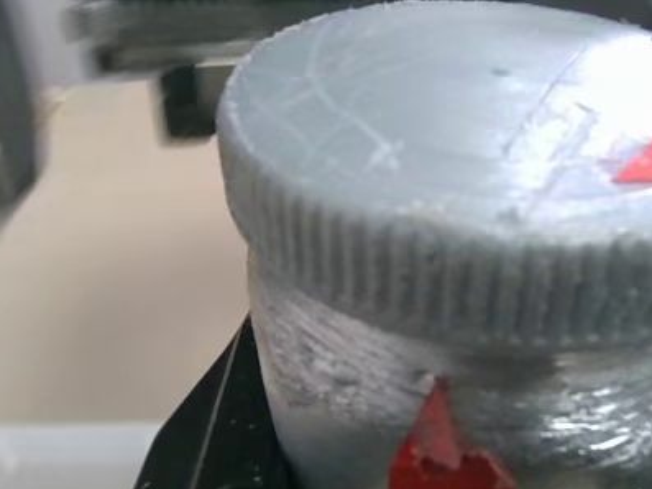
Q: How far back from the lens is pixel x=191, y=466 in inches? Leave out the unit.
A: 2.4
Q: dist pixel x=514, y=13 to pixel x=163, y=22 in inches? Leave out the unit.
A: 2.3
Q: Could you estimate how far pixel x=163, y=22 is from the camera in inches? Leave out the unit.
A: 4.0
Q: How far apart, point to point, are pixel x=191, y=466 and pixel x=513, y=471 in inches? Leave out the unit.
A: 1.2
Q: Depth to pixel x=158, y=440, please. Measure in inches. Leave out the unit.
A: 2.5
Q: Estimate the camera's range to pixel x=513, y=471. Measure in inches. Leave out the unit.
A: 2.0
Q: Estimate the camera's range to pixel x=647, y=415. Measure in inches. Leave out the unit.
A: 2.0
Q: what depth is pixel x=153, y=470 at
Measure in inches. Leave out the unit.
A: 2.4
